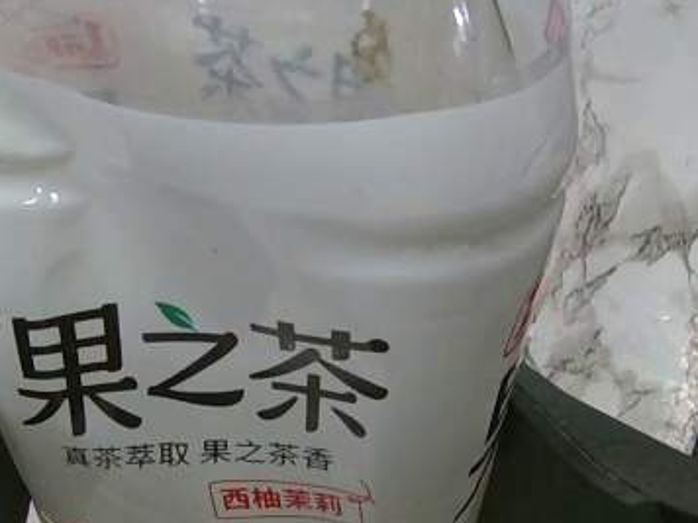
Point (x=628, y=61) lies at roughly 14.8 inches from the camera.
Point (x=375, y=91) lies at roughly 3.0 inches from the camera.
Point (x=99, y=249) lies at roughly 3.1 inches from the camera.
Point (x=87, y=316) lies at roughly 3.3 inches from the camera.
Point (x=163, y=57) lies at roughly 3.0 inches from the camera.
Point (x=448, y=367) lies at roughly 3.4 inches from the camera.
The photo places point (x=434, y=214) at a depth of 2.9 inches.
